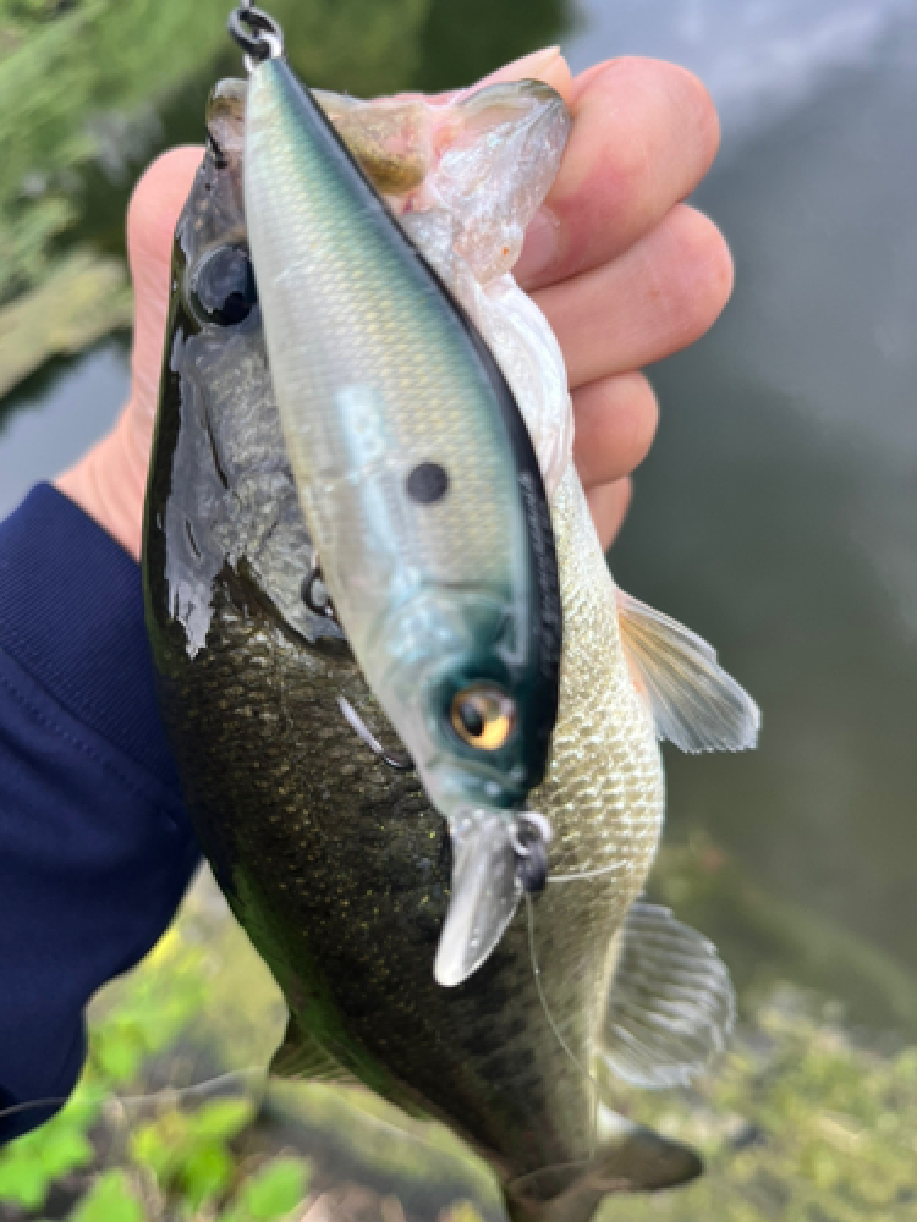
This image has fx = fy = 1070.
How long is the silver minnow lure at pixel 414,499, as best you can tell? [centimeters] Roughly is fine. 10
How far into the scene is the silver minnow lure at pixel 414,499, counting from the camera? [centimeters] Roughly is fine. 12
